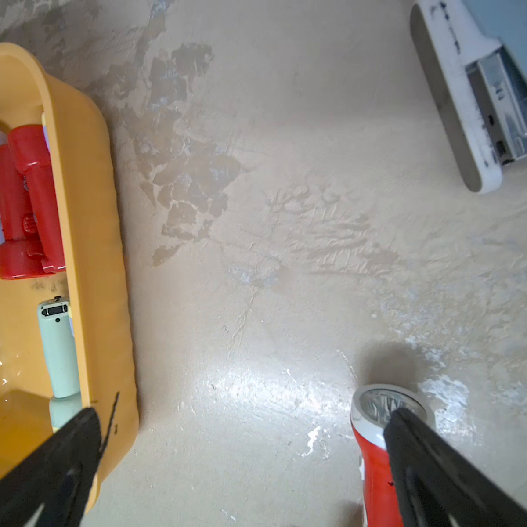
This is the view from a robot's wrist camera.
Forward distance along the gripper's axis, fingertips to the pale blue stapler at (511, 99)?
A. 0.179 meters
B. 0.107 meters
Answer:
B
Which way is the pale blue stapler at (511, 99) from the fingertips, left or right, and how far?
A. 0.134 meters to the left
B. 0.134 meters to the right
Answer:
B
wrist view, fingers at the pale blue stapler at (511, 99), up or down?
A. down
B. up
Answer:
B
